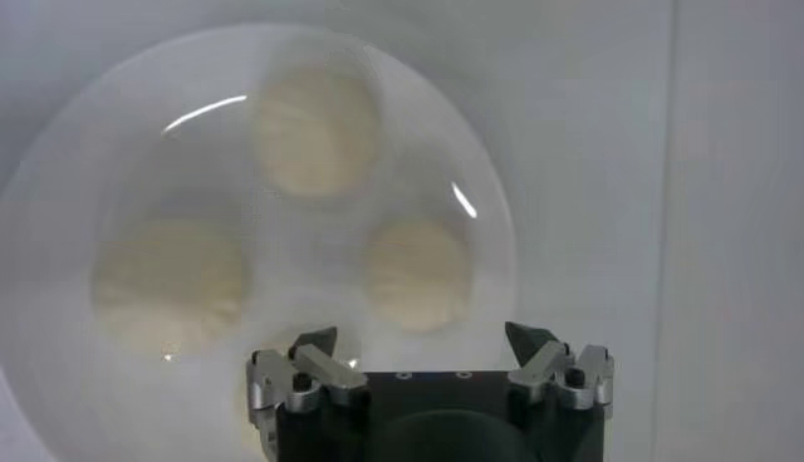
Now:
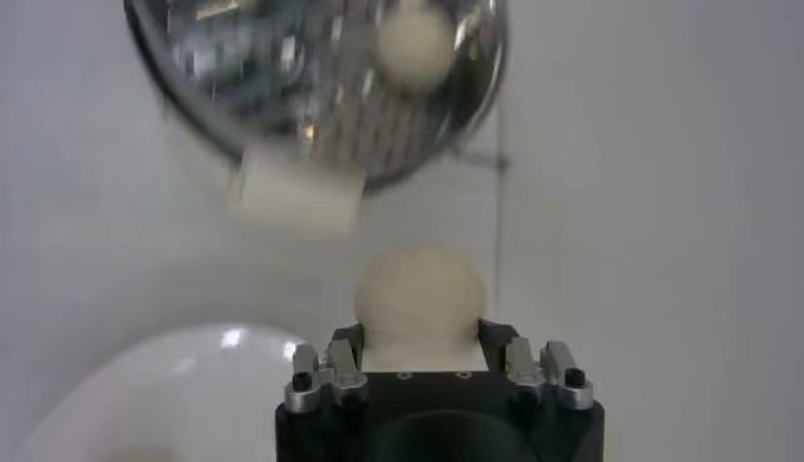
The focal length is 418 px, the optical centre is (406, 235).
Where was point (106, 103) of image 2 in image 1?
out of view
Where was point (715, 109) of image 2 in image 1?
out of view
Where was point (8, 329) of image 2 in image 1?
out of view
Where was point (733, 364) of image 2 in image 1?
out of view
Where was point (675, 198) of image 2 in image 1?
out of view
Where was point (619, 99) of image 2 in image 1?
out of view
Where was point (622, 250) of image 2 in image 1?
out of view
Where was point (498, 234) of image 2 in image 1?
out of view
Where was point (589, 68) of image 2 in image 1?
out of view
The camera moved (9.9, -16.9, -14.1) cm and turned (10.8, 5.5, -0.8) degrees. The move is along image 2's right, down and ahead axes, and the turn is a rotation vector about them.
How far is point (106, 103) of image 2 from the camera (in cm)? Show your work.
Match in image 1: out of view, so can't triangulate
Estimated depth ≈ 41.3 cm
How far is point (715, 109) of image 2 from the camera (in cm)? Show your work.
Match in image 1: out of view, so can't triangulate
Estimated depth ≈ 83.8 cm
